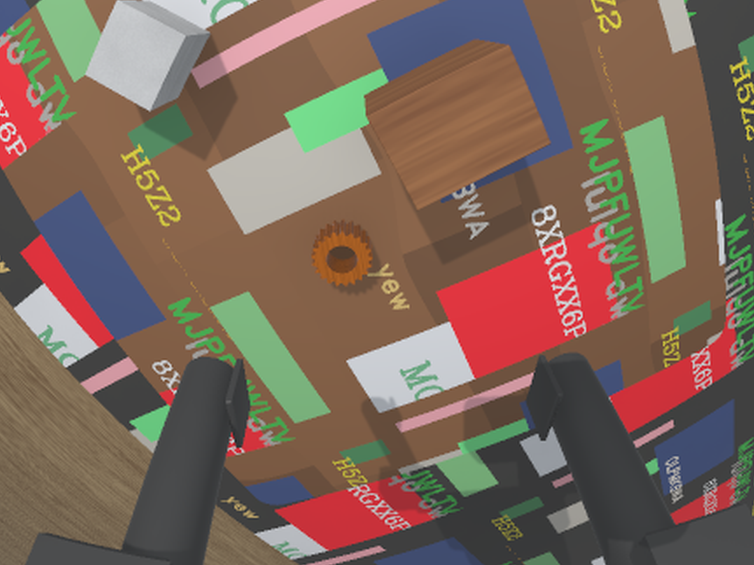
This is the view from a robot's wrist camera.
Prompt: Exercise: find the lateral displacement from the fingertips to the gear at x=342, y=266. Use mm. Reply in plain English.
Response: Should be 14 millimetres left.

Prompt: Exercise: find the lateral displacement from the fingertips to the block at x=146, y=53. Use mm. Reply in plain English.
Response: Should be 82 millimetres left.

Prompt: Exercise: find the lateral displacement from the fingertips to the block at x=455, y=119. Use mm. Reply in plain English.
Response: Should be 24 millimetres right.

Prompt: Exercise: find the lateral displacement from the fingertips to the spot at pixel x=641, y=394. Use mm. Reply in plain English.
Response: Should be 173 millimetres right.

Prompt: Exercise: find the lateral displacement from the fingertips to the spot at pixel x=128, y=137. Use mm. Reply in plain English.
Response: Should be 108 millimetres left.

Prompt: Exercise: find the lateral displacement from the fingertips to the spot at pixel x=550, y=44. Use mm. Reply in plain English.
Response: Should be 74 millimetres right.

